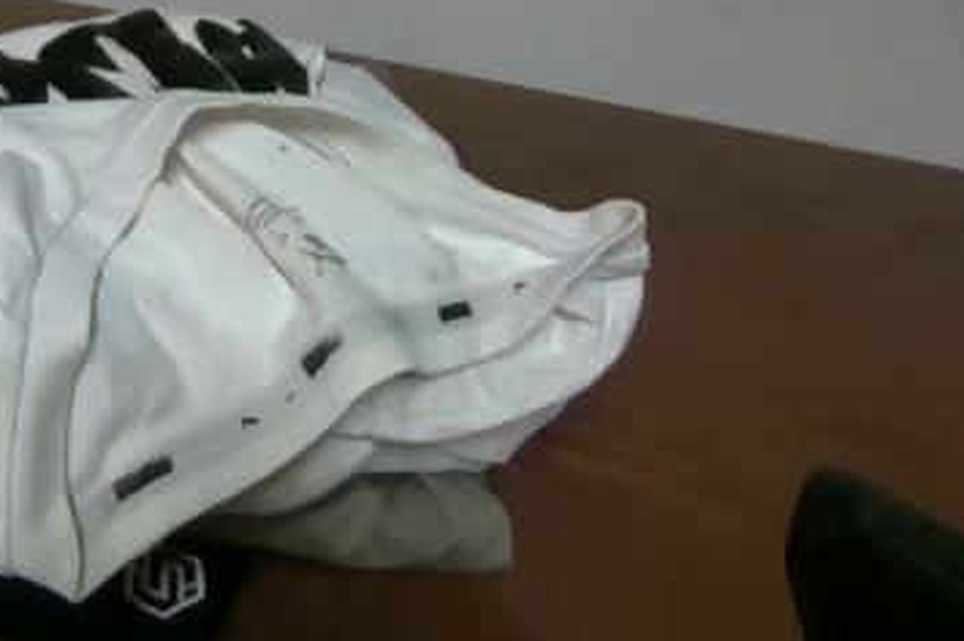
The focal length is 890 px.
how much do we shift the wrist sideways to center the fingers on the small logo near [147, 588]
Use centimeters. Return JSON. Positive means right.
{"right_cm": -5.6}

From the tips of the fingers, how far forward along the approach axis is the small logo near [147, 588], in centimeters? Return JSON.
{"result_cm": 9.6}

